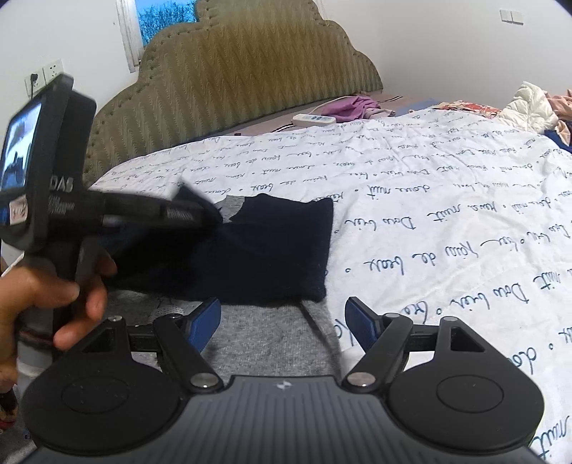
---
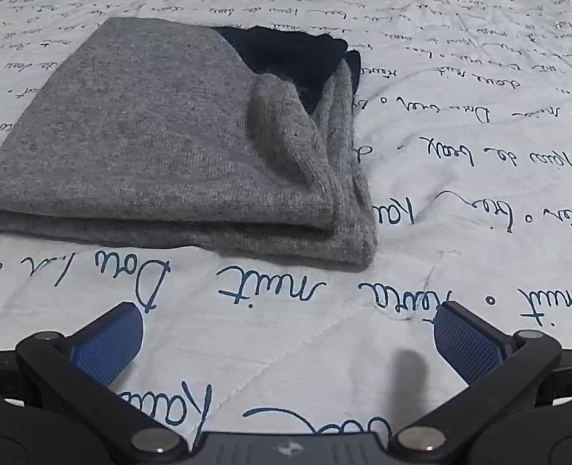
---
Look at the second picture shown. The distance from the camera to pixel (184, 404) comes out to 15 centimeters.
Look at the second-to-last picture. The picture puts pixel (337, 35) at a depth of 137 centimeters.
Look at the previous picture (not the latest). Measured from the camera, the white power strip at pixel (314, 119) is 92 centimeters away.
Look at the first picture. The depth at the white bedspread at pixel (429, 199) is 31 centimeters.
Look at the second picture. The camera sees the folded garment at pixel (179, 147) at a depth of 23 centimeters.
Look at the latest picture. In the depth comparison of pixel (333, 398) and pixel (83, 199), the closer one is pixel (333, 398).
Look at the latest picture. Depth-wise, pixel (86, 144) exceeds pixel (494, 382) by 16 centimeters.
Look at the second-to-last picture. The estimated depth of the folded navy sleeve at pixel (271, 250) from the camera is 27 centimeters.
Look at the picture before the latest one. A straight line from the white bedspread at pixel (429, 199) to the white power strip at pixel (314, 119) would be 73 centimeters long.
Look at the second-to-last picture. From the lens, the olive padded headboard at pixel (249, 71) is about 111 centimeters away.
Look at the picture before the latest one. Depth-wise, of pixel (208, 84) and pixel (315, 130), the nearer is pixel (315, 130).
